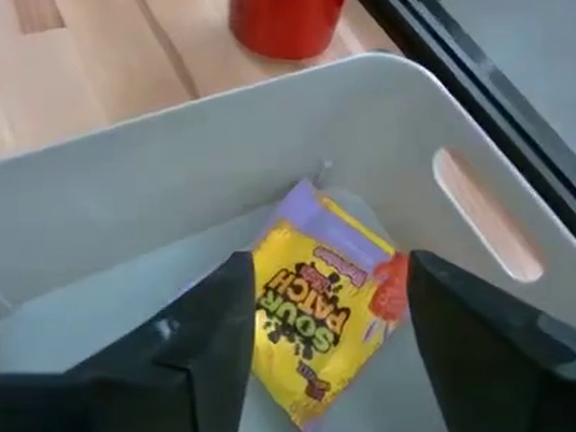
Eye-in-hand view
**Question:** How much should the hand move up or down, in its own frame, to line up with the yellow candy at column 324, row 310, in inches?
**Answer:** Down: 2.2 inches.

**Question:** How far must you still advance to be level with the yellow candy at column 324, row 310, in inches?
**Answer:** About 2.8 inches.

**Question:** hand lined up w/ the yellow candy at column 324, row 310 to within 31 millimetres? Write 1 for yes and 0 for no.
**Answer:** 0

